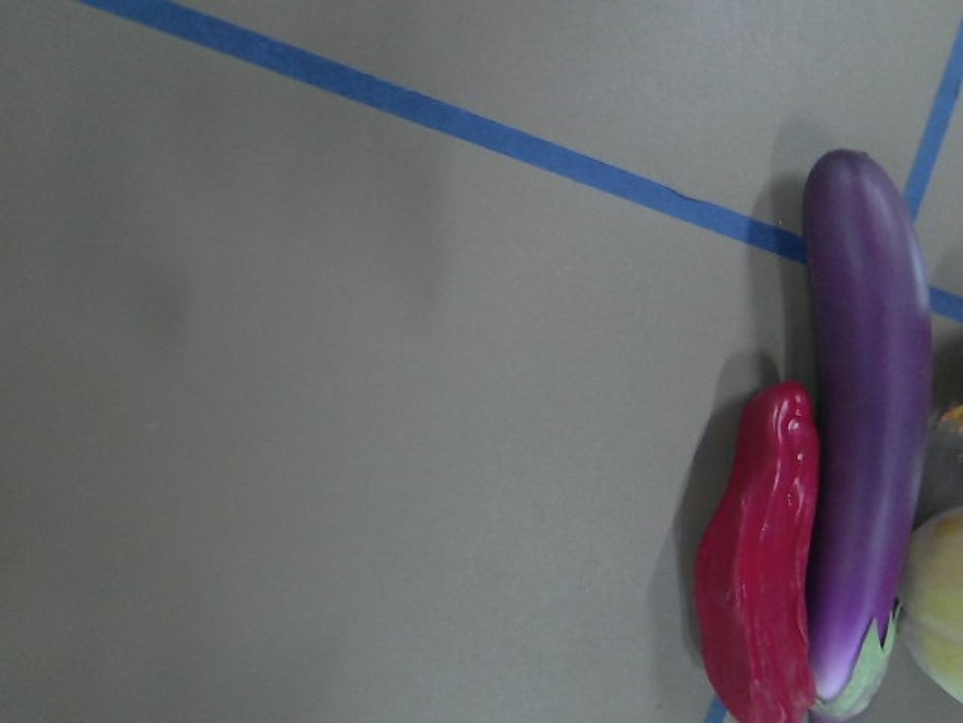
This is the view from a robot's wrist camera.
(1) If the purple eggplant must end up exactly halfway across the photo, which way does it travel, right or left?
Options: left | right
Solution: left
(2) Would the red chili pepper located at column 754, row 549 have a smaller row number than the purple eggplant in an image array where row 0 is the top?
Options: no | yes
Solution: no
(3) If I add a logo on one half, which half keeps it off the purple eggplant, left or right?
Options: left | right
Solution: left
